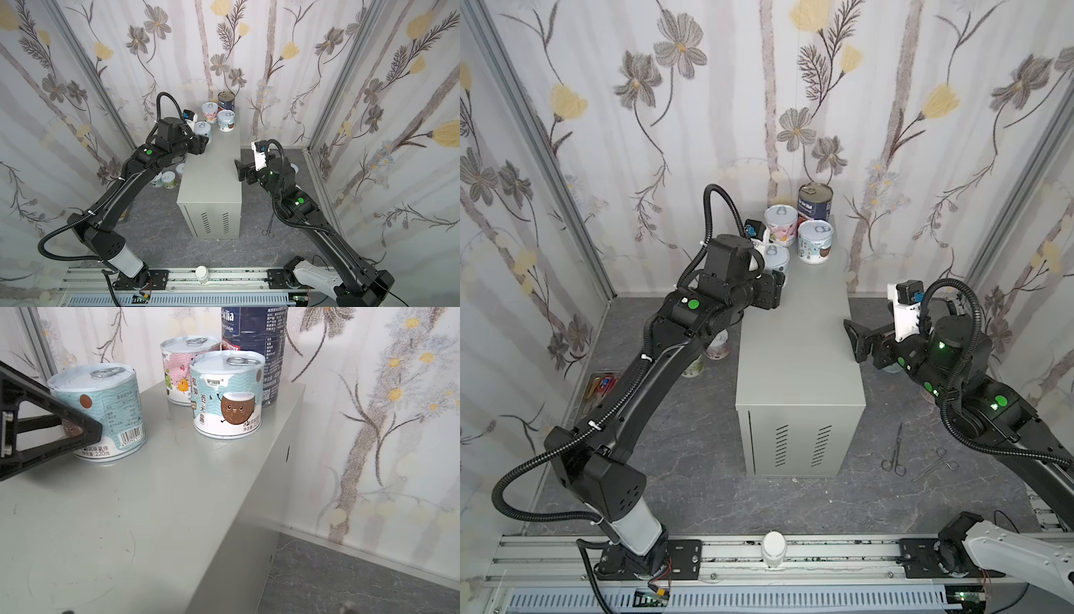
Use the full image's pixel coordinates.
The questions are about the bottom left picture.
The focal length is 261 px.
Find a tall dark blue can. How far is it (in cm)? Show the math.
Pixel: (256, 335)
Edge pixels: (221, 343), (284, 349)
Size in pixels = sqrt((284 - 221)^2 + (349 - 343)^2) = 63 px
Actual size: about 7.0 cm
Distance from the camera = focal length * actual size / size in pixels = 261 * 7.0 / 63 = 29.0 cm
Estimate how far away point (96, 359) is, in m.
0.671
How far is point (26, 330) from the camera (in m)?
0.666
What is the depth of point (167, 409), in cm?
32.5
